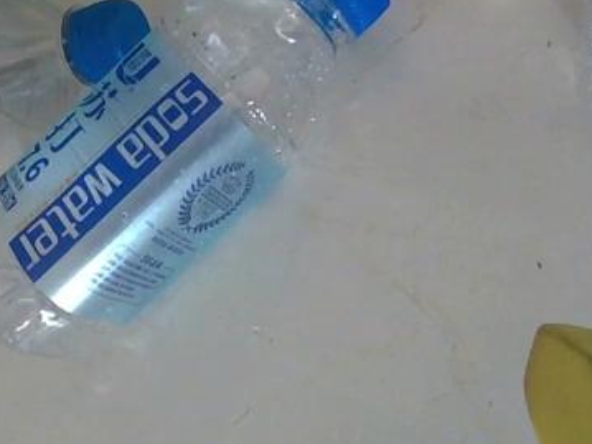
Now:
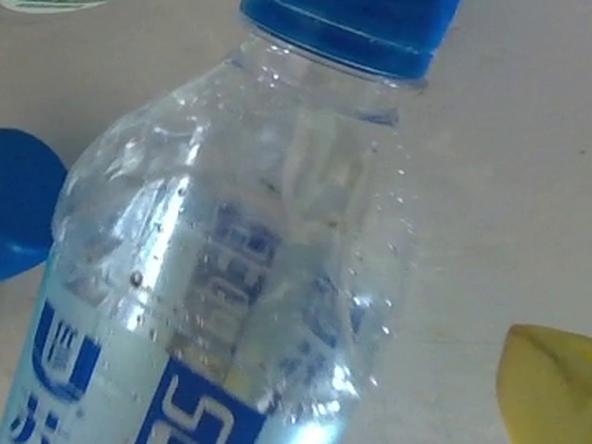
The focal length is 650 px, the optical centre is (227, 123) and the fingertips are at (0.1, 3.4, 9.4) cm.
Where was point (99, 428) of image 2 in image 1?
[137, 97]
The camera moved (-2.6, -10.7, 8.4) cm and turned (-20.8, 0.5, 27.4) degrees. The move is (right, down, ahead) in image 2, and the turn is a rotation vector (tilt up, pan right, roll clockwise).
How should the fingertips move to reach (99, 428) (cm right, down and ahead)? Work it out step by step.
Match in image 1: (137, 97)
Lens distortion: small
Corrected for the turn = (137, 97) rotated by (20.8, -0.5, -27.4) degrees = (64, -93)
Disparity in y = -93 - 428 = -521 px
Pixels from centre = -93 - 123 = -216 px
Depth = (focal length · move down - pixels from centre · move ahead) / disparity = (650 · (-10.7) - (-216) · 8.4) / (-521) = (-6955 - (-1814.4)) / (-521) = -5140.6 / (-521) = 9.9 cm
Right of the camera = (x - centre x) · depth / focal length = (99 - 227) · 9.9 / 650 = -1.9 cm
Down from the camera = (y - centre y) · depth / focal length = (428 - 123) · 9.9 / 650 = 4.6 cm
Offset = (right, down, depth) - fingertips = (-1.9, 4.6, 9.9) - (0.1, 3.4, 9.4) = (-2.0, 1.2, 0.5) cm
Is that point where the fingertips would close? maybe
